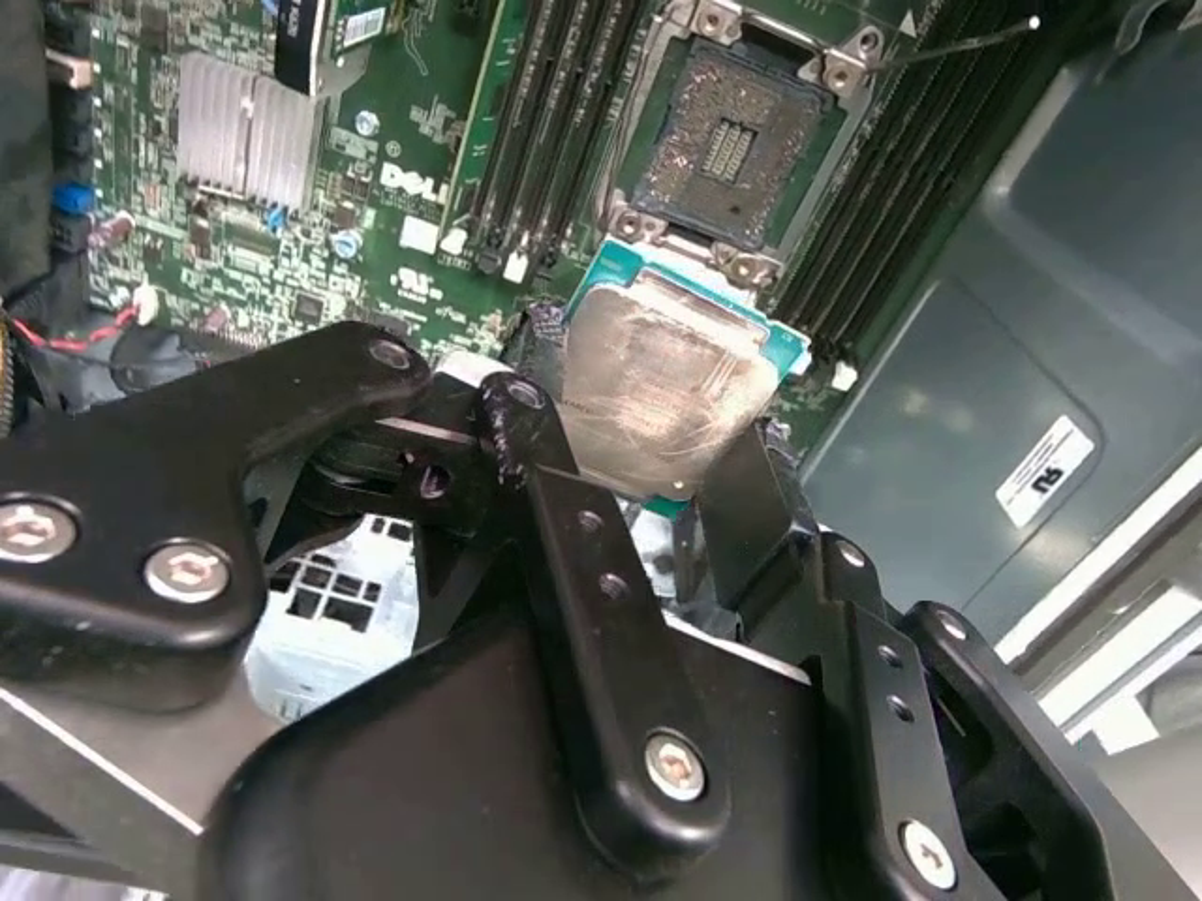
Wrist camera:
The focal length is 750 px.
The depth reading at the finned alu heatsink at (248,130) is 251 millimetres.
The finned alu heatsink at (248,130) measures 46 millimetres across.
